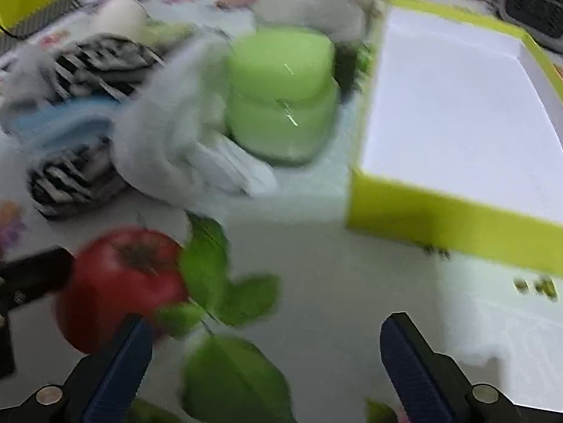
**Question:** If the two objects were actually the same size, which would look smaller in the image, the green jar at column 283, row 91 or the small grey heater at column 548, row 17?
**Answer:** the small grey heater

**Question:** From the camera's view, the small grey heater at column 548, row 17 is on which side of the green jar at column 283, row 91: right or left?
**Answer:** right

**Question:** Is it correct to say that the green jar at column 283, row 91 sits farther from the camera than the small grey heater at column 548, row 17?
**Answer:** no

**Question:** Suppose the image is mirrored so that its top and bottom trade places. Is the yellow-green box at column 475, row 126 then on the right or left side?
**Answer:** right

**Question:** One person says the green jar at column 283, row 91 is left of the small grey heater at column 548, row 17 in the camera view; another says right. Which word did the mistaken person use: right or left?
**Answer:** right

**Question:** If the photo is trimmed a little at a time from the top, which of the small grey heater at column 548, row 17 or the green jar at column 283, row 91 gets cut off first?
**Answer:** the small grey heater

